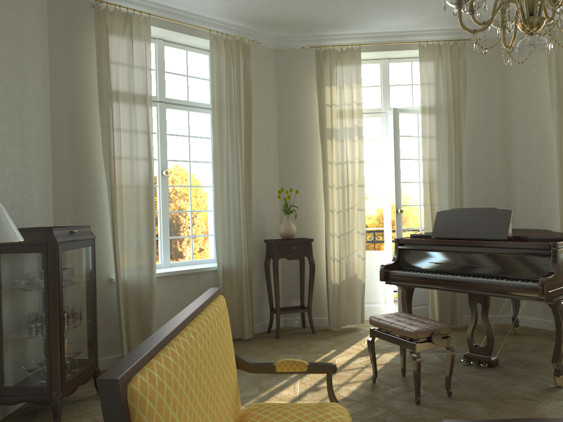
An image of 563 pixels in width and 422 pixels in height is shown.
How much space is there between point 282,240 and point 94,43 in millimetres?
2802

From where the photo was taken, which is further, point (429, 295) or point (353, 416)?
point (429, 295)

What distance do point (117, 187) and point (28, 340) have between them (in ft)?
5.54

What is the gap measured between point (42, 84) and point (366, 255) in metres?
4.18

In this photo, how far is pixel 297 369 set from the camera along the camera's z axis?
239 centimetres

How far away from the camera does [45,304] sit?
132 inches

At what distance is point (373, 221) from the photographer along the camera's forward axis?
637 cm

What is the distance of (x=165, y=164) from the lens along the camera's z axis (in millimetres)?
5416

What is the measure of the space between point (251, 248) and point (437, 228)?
2.08 metres

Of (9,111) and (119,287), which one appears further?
(119,287)

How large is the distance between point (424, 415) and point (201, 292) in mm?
2761

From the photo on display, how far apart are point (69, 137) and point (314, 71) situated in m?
3.06

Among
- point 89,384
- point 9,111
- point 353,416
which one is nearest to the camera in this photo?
point 353,416

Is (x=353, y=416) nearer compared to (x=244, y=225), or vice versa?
(x=353, y=416)

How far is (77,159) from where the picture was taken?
14.8 feet

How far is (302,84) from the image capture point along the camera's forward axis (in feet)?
20.0

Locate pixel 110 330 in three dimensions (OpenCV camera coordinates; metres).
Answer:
(-1.64, 1.15, 4.68)

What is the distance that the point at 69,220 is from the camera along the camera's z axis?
445 cm

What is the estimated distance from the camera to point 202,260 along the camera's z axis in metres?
5.72

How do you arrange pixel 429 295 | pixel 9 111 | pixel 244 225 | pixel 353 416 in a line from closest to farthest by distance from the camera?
pixel 353 416
pixel 9 111
pixel 244 225
pixel 429 295

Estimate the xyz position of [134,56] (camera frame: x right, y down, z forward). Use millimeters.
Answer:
(-1418, -1497, 4717)

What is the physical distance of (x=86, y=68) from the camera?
4571 millimetres

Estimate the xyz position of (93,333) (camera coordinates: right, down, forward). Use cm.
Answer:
(-150, 98, 389)
